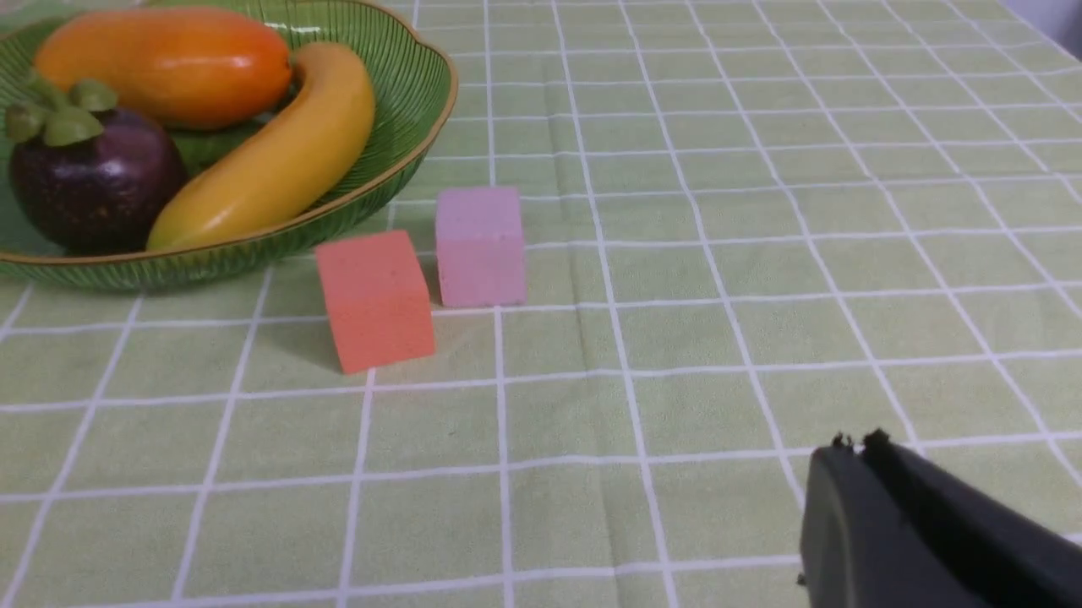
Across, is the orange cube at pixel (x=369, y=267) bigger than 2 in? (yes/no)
no
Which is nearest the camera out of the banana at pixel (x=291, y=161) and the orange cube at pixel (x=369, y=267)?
orange cube
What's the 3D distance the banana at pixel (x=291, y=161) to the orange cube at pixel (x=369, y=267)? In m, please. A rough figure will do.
0.09
